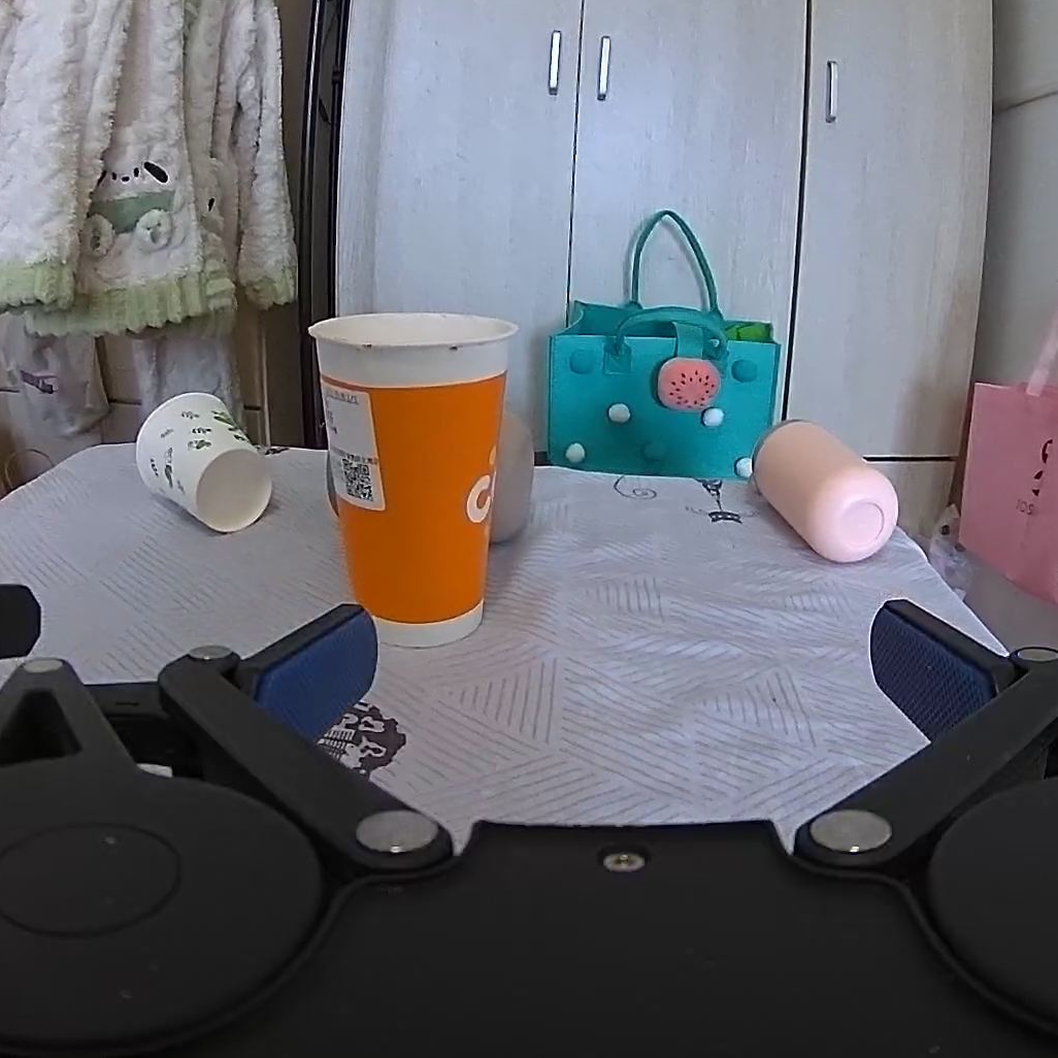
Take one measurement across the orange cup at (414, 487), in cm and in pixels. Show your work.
Physical size ≈ 14.8 cm
Opposite edges: (414, 315), (414, 647)
Apparent size = 647 − 315 = 332 px
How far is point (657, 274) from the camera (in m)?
1.145
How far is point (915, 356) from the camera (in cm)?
123.6
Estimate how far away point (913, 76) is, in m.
1.105
